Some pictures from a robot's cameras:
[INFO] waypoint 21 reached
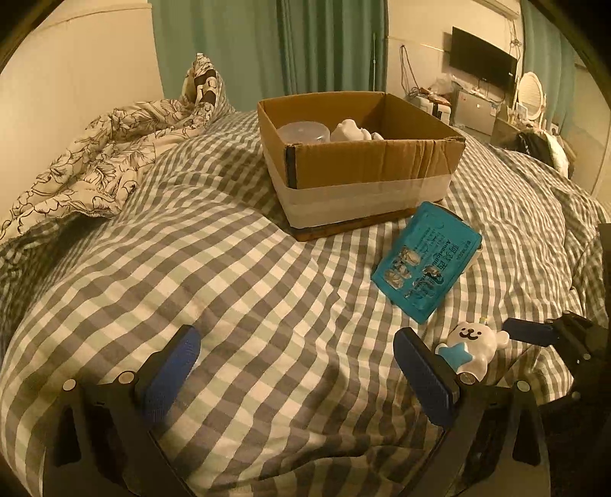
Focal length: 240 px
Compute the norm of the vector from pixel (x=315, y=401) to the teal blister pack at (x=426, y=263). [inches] ~5.8 inches
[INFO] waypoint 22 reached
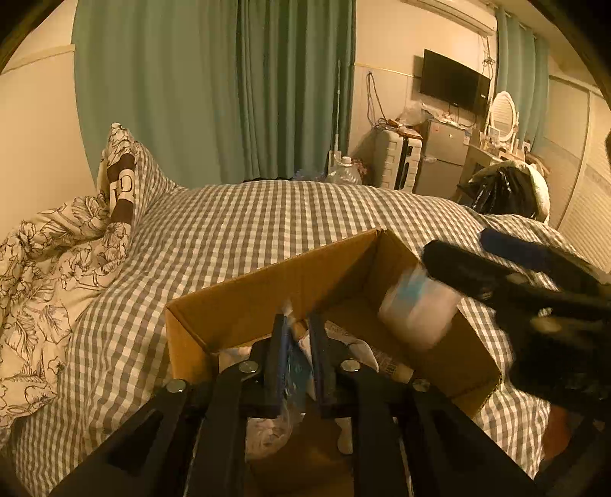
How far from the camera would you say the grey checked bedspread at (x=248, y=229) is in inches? ~15.4 inches
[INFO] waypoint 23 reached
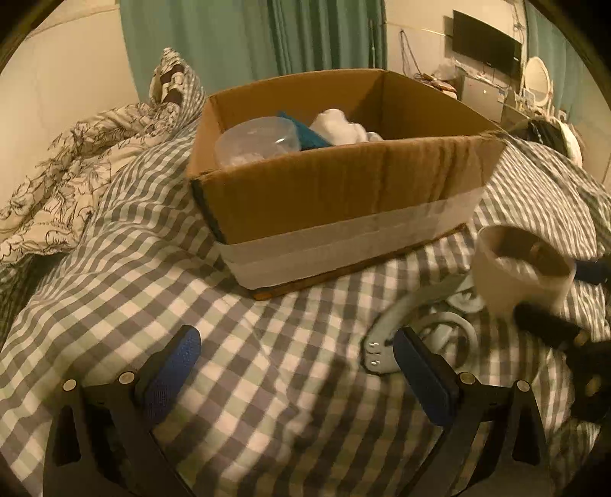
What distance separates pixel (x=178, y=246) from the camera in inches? ~7.0 inches
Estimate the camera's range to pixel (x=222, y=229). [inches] ~4.3 inches
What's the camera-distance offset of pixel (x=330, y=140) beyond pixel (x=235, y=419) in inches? ~3.9 inches
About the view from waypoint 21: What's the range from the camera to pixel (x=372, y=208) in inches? ~9.3 inches
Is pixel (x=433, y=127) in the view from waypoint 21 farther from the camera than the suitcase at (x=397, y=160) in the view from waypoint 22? no
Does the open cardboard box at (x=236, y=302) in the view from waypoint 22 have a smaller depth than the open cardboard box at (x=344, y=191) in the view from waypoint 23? no
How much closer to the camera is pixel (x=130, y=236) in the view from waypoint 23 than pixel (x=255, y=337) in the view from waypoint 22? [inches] 4.0 inches
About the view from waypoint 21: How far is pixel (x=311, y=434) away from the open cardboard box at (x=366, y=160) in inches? ~8.1 inches
